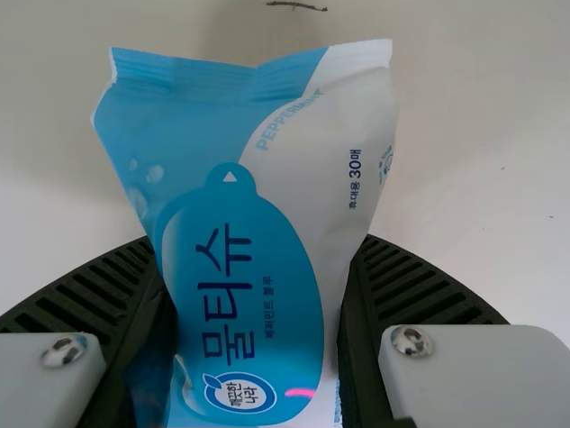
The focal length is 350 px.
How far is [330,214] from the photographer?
8.6 centimetres

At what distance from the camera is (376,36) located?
13.3 centimetres

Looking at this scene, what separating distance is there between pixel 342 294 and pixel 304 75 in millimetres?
57

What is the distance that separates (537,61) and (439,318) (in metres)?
0.122

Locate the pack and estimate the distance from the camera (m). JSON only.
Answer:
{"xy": [254, 313], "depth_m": 0.089}

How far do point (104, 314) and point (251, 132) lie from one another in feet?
0.179

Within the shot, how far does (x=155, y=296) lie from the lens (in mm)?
87

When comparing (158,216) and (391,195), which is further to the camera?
(391,195)

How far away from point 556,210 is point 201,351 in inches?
6.42

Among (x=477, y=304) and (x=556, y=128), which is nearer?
(x=477, y=304)

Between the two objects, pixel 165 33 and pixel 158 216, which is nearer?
pixel 158 216

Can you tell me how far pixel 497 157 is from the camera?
149 millimetres

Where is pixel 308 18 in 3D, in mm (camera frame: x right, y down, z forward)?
(9, -74, 131)

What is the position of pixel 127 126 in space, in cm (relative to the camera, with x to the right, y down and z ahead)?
(-3.9, -2.1, 8.5)

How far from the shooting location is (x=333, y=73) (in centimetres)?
9.0

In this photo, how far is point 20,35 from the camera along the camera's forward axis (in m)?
0.130

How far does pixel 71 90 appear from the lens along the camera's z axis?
0.448 ft

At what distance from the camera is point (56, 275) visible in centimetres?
16.2
